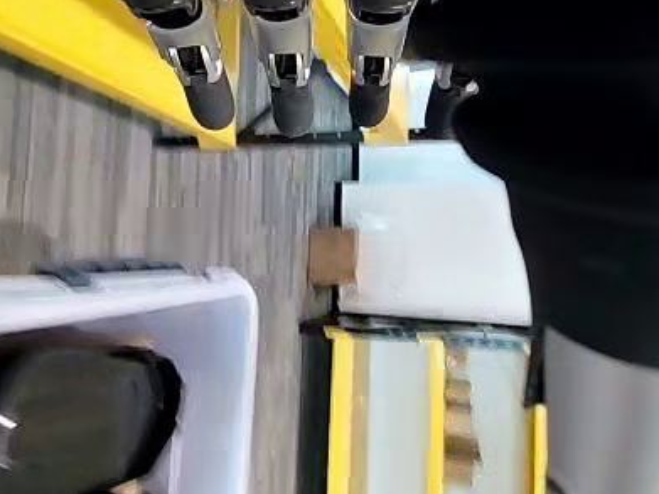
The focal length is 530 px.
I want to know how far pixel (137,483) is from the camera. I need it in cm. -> 49.4 cm, roughly.
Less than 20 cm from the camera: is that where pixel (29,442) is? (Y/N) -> N
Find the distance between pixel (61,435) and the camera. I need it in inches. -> Roughly 16.0 in.
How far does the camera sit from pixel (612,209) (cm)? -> Somewhere near 5.4 cm.
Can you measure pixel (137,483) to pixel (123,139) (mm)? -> Estimated: 624 mm.
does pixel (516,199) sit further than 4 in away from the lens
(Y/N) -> N
